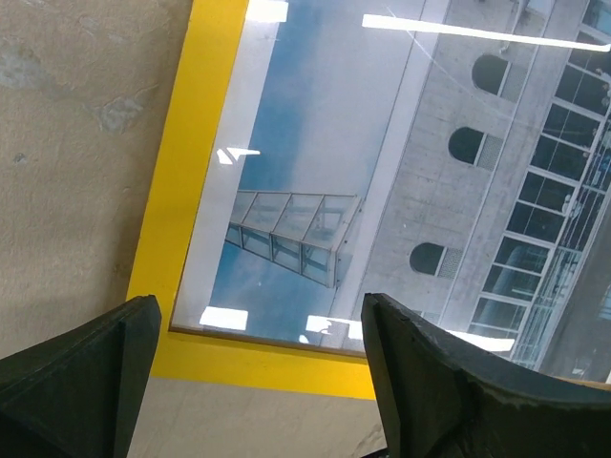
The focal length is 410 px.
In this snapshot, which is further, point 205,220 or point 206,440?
point 206,440

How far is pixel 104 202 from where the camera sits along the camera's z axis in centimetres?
16.9

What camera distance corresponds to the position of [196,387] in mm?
225

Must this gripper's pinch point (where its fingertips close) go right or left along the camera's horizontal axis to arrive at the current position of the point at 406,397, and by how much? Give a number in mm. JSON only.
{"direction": "right", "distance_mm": 42}

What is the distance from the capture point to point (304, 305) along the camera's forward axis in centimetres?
20.3

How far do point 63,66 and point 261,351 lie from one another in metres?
0.15

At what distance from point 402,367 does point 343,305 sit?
98 mm

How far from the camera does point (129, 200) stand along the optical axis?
0.573ft

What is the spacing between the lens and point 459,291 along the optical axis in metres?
0.23

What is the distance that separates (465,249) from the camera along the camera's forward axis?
0.22 metres

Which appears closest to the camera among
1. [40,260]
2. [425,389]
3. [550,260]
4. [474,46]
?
[425,389]

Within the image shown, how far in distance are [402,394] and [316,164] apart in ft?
0.35

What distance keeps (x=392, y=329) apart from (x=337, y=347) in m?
0.10

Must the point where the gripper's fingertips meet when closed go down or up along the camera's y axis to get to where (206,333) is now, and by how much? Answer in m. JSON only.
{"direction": "down", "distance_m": 0.023}

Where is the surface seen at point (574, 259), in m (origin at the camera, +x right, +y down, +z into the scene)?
(0.155, 0.017, 0.243)

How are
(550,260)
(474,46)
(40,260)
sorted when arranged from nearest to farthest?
(40,260), (474,46), (550,260)

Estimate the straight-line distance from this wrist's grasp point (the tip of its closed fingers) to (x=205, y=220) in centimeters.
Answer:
5.2

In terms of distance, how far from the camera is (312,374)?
207 millimetres

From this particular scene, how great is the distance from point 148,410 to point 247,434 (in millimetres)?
75

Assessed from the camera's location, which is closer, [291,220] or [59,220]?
[59,220]

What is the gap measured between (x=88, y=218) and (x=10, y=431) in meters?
0.12

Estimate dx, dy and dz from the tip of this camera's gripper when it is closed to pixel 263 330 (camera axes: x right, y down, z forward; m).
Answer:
(-0.005, 0.023, 0.053)

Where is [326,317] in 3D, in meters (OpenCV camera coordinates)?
(0.011, 0.045, 0.208)

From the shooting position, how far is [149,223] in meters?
0.17

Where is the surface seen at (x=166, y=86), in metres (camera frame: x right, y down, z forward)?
(-0.059, -0.060, 0.170)

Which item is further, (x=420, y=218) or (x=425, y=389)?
(x=420, y=218)

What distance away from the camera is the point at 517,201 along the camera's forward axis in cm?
22.2
